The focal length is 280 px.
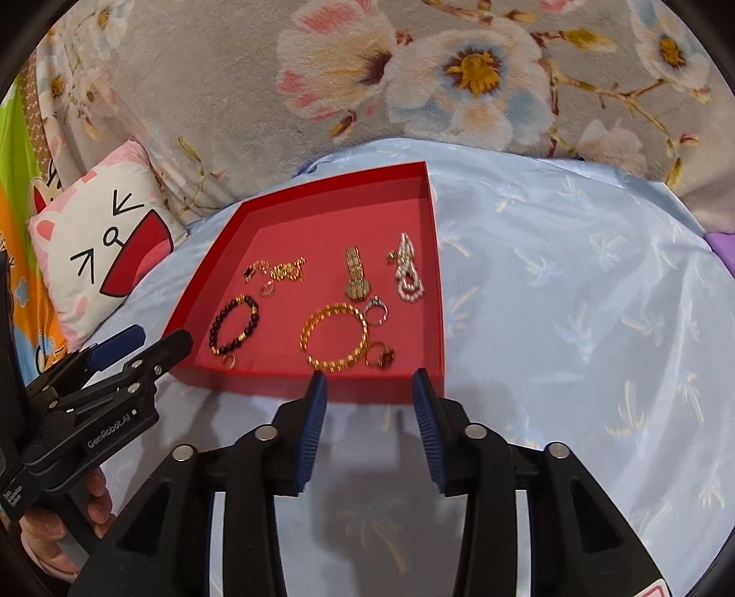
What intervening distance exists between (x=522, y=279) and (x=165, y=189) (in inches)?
28.22

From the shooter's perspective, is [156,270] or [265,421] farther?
[156,270]

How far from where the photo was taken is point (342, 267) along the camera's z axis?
275 millimetres

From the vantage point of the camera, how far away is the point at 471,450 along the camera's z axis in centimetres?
7.1

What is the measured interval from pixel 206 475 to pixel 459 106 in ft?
1.350

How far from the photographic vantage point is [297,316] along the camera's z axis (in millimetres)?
252

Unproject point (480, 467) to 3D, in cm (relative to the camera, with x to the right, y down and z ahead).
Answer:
(2.9, 4.2, 6.3)

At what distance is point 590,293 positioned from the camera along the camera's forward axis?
0.192 meters

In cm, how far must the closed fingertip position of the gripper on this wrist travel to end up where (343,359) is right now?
8.1

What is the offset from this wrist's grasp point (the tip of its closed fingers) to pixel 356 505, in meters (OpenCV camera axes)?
(-0.009, 0.080, 0.010)

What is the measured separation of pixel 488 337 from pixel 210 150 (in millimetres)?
514

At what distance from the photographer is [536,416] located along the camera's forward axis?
149 millimetres

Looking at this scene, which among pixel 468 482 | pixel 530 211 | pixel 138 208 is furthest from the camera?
pixel 138 208

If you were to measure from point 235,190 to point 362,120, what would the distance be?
277mm

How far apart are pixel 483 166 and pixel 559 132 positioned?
14.5cm

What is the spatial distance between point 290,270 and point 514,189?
264 millimetres

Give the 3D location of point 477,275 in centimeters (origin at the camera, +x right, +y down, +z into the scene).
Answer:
(9.7, -3.0, 23.9)

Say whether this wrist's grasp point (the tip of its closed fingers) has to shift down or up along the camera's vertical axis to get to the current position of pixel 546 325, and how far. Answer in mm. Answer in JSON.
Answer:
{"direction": "up", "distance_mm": 24}

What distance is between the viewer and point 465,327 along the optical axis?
209mm

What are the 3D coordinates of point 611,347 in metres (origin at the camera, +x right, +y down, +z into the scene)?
(0.187, 0.030, 0.159)

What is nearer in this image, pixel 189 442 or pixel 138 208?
pixel 189 442

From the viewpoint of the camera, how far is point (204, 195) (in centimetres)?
48.2

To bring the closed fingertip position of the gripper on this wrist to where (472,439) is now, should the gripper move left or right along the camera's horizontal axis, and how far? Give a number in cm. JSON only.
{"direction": "right", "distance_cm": 2.9}

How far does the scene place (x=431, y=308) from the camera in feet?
0.721

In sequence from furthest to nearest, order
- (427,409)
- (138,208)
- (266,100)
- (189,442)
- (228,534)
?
(138,208)
(266,100)
(189,442)
(427,409)
(228,534)

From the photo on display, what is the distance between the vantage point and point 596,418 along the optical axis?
131mm

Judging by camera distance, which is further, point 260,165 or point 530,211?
point 260,165
